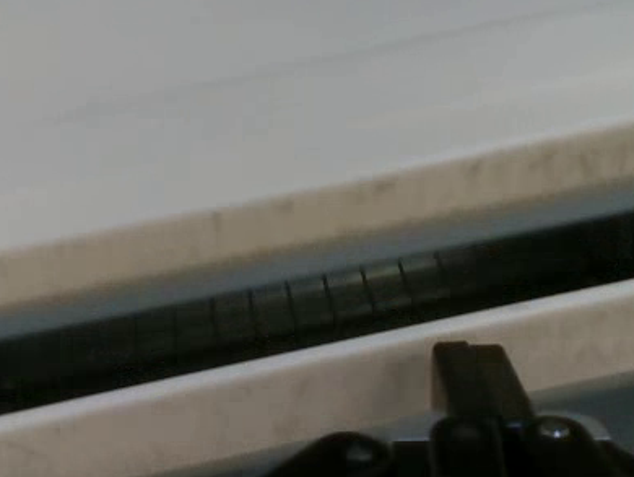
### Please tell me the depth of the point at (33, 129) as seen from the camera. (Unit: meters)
0.260 m

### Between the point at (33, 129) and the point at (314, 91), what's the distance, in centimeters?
7.5 cm

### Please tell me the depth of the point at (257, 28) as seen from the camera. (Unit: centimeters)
29.1 cm

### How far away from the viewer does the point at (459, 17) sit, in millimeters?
281 mm

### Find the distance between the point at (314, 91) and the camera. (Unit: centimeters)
25.8 cm

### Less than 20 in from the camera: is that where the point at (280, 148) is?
yes

